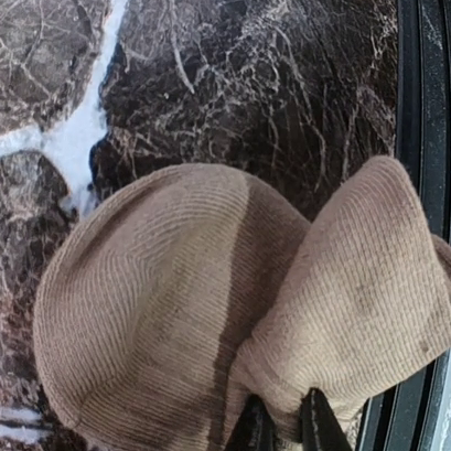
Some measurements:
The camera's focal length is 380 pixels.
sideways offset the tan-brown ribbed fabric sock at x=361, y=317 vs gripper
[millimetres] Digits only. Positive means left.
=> -16
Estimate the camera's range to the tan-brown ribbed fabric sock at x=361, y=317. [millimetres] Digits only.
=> 80
